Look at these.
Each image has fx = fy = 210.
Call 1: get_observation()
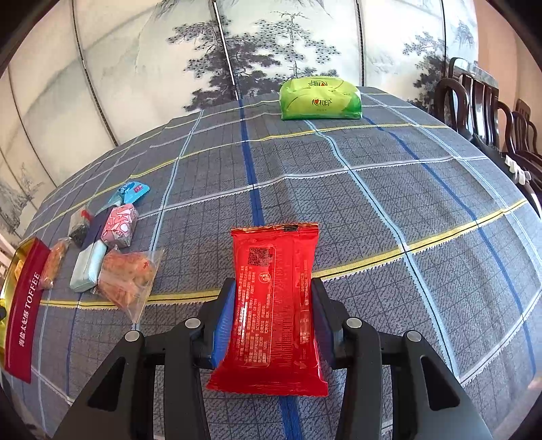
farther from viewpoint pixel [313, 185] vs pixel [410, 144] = pixel [410, 144]
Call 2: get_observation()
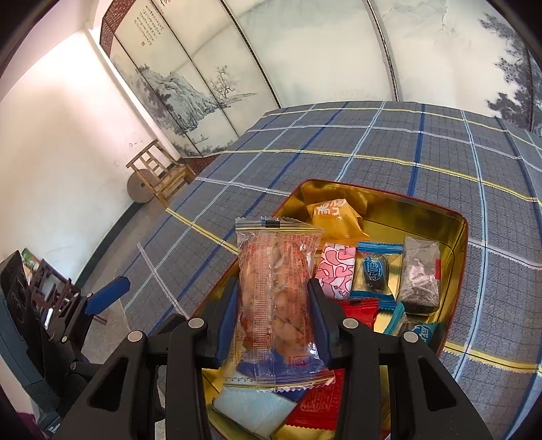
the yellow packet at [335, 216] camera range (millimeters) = 192
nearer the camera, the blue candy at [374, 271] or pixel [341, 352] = pixel [341, 352]
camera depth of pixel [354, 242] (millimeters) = 186
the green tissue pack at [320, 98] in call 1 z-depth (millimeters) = 276
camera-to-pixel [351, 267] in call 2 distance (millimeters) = 165
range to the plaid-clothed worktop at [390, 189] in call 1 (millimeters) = 177
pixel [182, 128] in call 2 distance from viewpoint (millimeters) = 1415
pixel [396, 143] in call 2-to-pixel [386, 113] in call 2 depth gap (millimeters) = 75
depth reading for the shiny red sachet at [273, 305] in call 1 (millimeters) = 109
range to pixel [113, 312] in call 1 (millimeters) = 132
